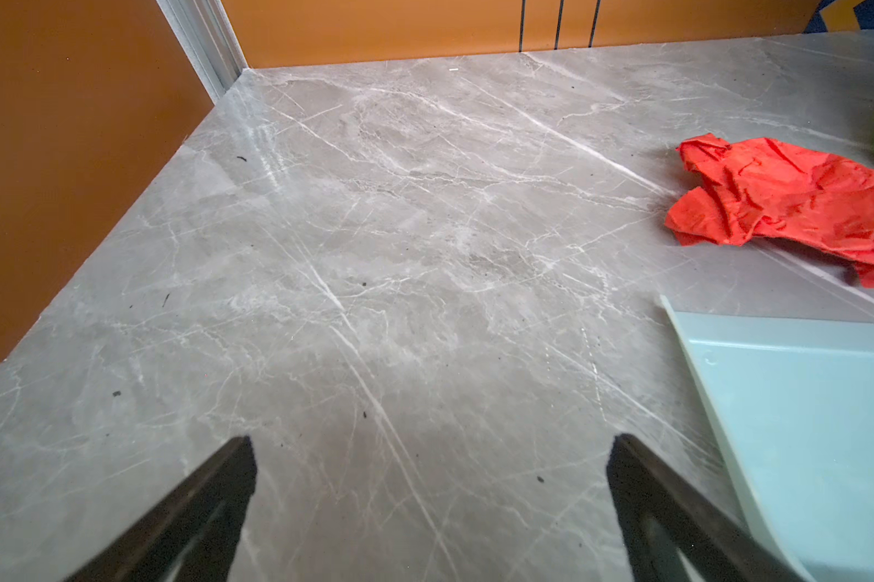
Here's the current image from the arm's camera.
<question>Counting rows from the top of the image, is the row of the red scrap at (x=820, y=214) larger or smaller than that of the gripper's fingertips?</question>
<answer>smaller</answer>
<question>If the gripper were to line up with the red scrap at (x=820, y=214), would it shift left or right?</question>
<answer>right</answer>
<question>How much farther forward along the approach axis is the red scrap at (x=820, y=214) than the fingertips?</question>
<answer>around 4.4 in</answer>
